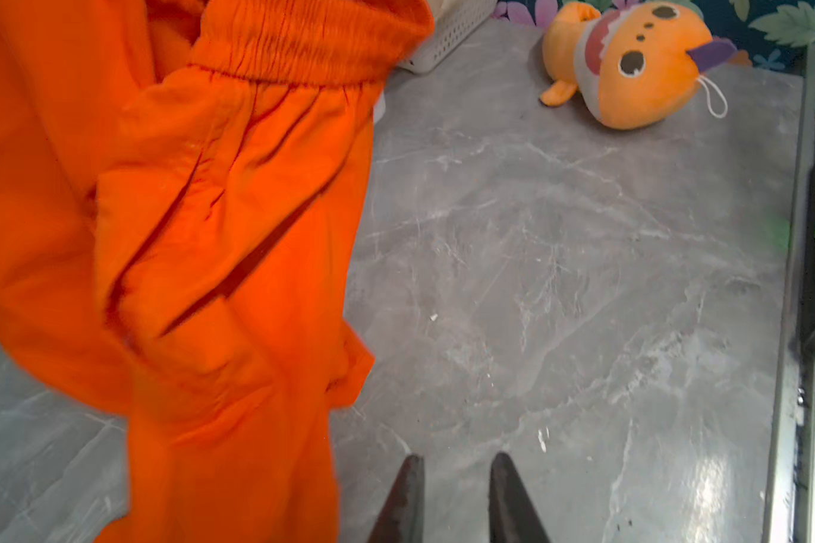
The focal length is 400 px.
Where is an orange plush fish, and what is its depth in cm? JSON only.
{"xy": [633, 58], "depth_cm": 36.9}
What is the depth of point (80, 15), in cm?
15.8
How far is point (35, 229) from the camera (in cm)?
18.5
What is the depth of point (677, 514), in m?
0.230
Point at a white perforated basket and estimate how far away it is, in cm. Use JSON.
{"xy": [471, 11], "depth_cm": 52.8}
